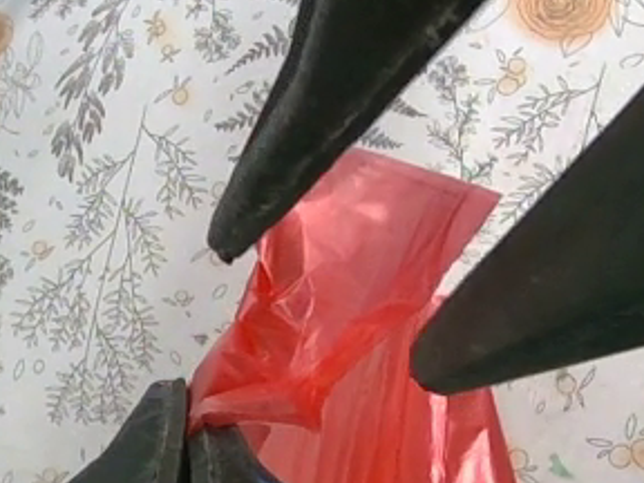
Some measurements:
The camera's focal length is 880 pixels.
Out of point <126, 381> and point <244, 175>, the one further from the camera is point <126, 381>.
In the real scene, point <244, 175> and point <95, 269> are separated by 344 millimeters, point to point.
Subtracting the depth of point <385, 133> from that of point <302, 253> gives -281 millimeters.
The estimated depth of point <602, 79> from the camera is 426 millimeters.
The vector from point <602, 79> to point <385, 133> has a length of 99 millimeters.
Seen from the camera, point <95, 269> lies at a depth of 438 millimeters.
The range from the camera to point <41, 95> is 467 millimeters.
